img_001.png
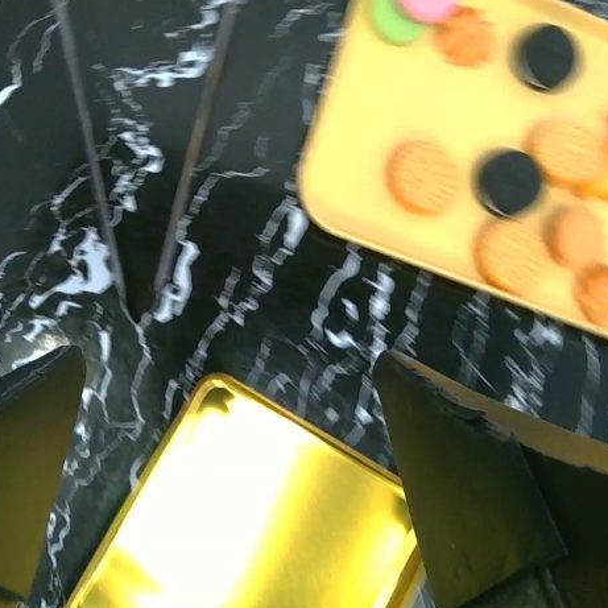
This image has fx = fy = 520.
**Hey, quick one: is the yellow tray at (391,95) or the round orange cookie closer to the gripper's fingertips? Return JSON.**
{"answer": "yellow tray"}

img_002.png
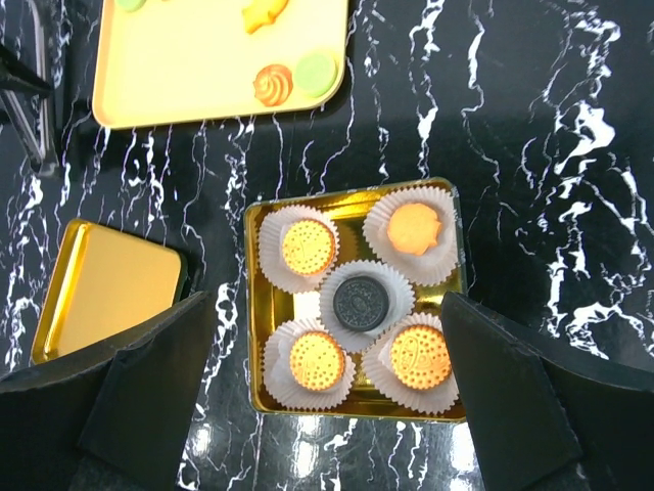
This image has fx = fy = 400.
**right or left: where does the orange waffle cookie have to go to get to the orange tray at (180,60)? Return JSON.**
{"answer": "left"}

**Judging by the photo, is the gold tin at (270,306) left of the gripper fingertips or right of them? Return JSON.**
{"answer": "left"}

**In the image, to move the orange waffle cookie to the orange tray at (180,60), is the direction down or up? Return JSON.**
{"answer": "up"}

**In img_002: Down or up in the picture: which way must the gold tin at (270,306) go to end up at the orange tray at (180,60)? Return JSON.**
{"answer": "up"}

